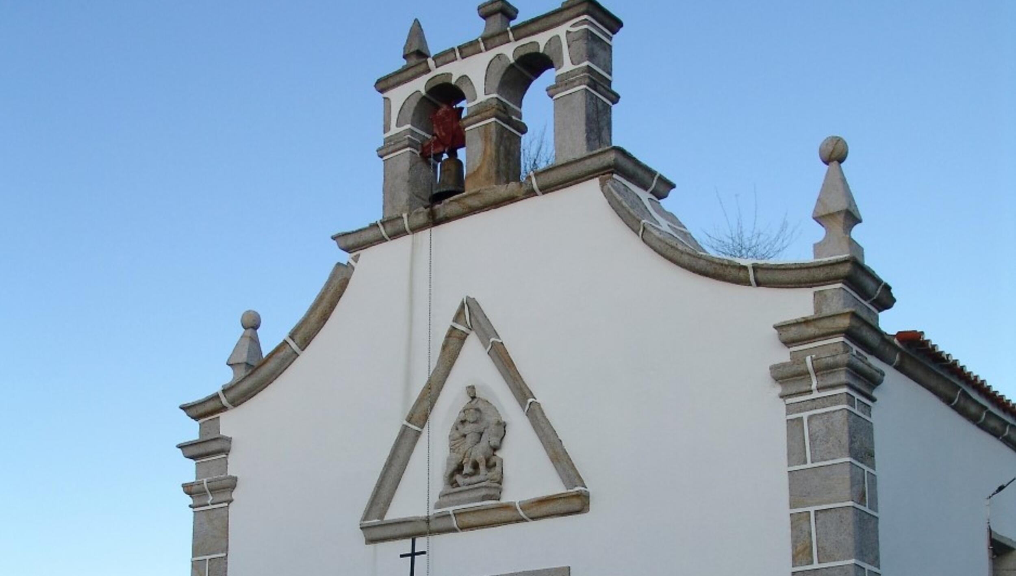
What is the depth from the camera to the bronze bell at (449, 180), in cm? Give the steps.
Edge pixels: (454, 150), (440, 202)
Real size parallel to the image plane ≈ 39.0 cm
Size in pixels = √((454 - 440)² + (202 - 150)²) = 54 px
Focal length ≈ 1720 px
Distance = focal length × real size / size in pixels = 1720 × 39.0 / 54 = 1242.2 cm
